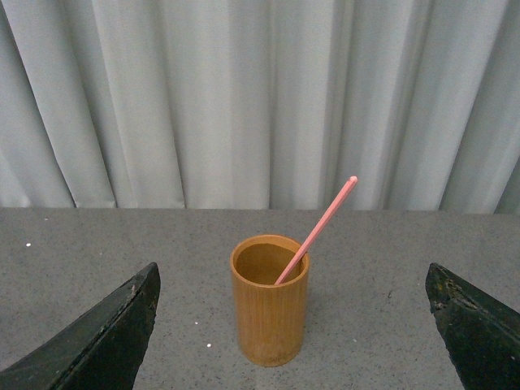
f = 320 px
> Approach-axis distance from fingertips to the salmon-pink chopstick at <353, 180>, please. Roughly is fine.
8 in forward.
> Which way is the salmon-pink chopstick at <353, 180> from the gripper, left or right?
Easy: right.
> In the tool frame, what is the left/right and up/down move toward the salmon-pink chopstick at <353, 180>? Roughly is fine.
It's 3 in right and 3 in down in the gripper's frame.
